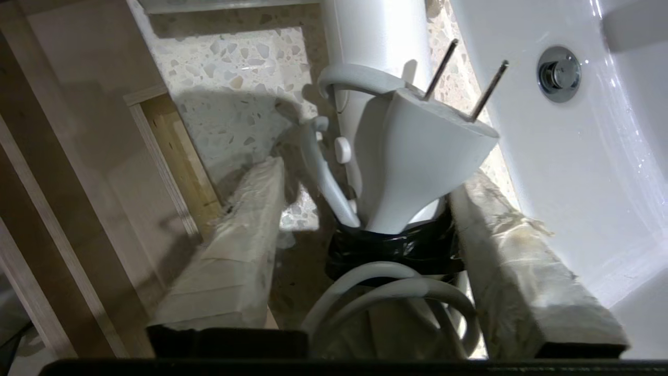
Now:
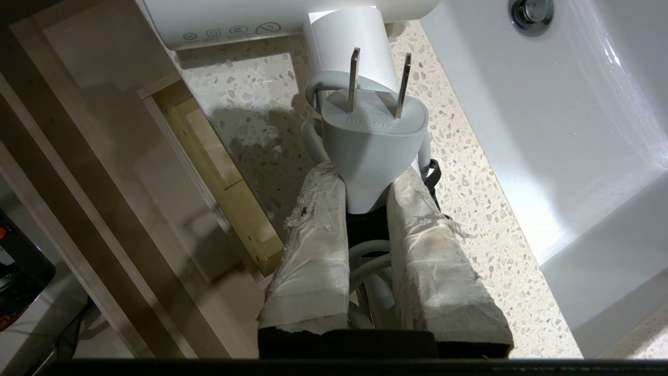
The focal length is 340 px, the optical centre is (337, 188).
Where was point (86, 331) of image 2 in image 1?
[25, 347]
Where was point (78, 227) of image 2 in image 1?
[32, 238]
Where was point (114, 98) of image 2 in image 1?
[96, 99]
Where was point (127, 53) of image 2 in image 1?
[118, 53]
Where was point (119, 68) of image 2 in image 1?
[108, 67]
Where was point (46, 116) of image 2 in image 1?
[15, 109]
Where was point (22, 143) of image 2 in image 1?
out of view
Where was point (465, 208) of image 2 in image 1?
hidden
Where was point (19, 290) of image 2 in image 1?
out of view
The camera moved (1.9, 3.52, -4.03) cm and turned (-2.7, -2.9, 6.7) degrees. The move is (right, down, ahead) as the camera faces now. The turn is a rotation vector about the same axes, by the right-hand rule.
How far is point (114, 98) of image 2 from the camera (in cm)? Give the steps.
In image 1: (96, 99)
Lens distortion: small
With the camera's turn undone = (96, 99) rotated by (2.7, 2.9, -6.7) degrees = (109, 112)
Parallax in y = 112 - 98 = 14 px
Pixels from centre = 112 - 188 = -76 px
Depth = (focal length · move down - pixels from centre · move ahead) / parallax = (340 · 3.52 - (-76) · (-4.03)) / 14 = (1196.8 - 306.28) / 14 = 890.52 / 14 = 63.6 cm
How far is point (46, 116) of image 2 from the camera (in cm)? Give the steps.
In image 1: (15, 109)
Lens distortion: small
With the camera's turn undone = (15, 109) rotated by (2.7, 2.9, -6.7) degrees = (36, 132)
Parallax in y = 132 - 116 = 16 px
Pixels from centre = 132 - 188 = -56 px
Depth = (focal length · move down - pixels from centre · move ahead) / parallax = (340 · 3.52 - (-56) · (-4.03)) / 16 = (1196.8 - 225.68) / 16 = 971.12 / 16 = 60.7 cm
